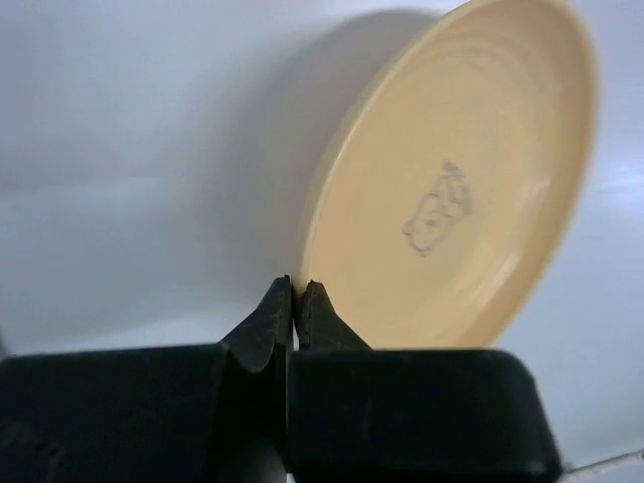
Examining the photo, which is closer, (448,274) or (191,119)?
(191,119)

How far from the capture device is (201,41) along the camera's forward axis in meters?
0.174

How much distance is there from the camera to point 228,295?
0.224 metres

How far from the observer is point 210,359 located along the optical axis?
0.037 meters

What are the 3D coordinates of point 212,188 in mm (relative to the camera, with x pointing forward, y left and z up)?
(198, 57, 27)

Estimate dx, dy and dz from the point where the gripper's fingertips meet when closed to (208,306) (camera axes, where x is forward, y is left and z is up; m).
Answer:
(0.074, 0.060, -0.018)

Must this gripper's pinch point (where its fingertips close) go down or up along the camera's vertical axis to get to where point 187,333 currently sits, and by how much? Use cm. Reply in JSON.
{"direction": "down", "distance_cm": 3.4}

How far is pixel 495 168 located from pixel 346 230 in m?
0.098

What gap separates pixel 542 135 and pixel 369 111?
0.117 metres

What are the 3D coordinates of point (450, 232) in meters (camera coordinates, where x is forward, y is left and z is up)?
(0.219, -0.069, 0.005)

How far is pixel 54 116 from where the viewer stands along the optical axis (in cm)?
17.1

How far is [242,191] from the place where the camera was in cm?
20.2

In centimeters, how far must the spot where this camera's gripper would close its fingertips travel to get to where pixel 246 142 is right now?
8.6

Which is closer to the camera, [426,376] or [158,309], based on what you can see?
[426,376]

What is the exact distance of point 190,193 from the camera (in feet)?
0.645

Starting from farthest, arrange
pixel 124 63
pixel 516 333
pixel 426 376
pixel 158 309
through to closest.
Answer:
pixel 516 333
pixel 158 309
pixel 124 63
pixel 426 376

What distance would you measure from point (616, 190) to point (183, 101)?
0.866 ft

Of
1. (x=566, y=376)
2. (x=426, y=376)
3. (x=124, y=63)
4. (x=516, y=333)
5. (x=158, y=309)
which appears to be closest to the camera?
(x=426, y=376)

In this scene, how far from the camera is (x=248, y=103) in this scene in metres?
0.187

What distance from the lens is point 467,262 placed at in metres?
0.234

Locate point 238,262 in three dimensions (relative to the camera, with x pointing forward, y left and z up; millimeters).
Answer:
(217, 48, -11)

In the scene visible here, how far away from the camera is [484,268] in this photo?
24.0 cm

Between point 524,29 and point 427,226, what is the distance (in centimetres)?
10.1

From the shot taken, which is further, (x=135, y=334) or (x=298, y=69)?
(x=135, y=334)

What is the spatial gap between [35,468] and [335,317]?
7.9cm

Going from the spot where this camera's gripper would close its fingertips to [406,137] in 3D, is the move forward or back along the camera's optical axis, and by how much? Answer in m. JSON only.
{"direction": "forward", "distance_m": 0.032}

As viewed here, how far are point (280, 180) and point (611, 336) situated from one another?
297 mm
